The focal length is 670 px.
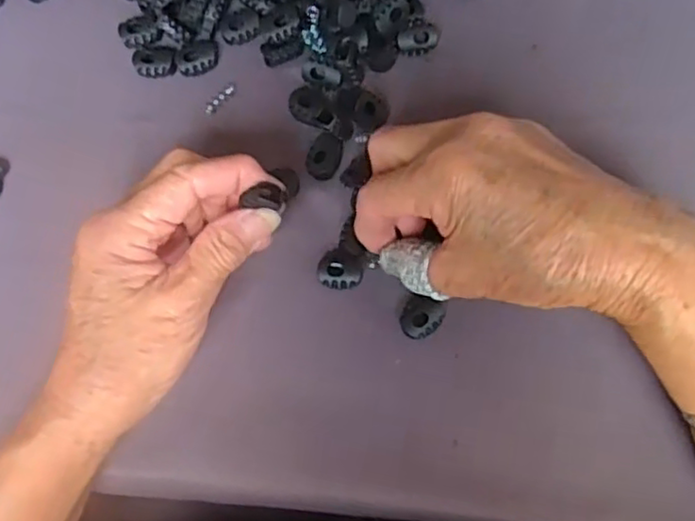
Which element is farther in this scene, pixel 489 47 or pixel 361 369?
pixel 489 47

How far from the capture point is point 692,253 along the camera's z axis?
0.24m

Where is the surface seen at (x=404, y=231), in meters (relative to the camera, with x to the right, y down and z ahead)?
(0.027, -0.014, 0.315)

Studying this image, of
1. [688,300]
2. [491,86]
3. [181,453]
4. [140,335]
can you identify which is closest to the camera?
[688,300]

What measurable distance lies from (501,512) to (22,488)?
0.20m

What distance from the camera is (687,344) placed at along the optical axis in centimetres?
24.4

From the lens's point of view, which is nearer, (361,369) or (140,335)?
(140,335)

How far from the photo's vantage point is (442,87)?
0.37 metres

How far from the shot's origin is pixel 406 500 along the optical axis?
11.89 inches

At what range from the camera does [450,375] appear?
315 millimetres

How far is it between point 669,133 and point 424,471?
21.2cm

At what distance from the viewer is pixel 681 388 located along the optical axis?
0.841 ft

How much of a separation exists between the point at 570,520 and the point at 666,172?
17.6cm

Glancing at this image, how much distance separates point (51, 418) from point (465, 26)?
286 mm

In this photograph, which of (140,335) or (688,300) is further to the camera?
(140,335)

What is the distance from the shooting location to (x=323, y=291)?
0.33 meters

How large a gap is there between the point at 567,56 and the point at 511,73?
31 mm

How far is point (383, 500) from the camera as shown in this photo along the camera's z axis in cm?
30.3

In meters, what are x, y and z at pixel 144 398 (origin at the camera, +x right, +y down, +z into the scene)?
(-0.083, 0.057, 0.272)

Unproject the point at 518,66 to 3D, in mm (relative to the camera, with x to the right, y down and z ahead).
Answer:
(93, -105, 365)

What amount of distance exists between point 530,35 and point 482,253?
6.60 inches

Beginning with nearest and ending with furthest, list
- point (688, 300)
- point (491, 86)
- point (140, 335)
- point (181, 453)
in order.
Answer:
point (688, 300)
point (140, 335)
point (181, 453)
point (491, 86)

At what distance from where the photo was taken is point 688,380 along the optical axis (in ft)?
0.82
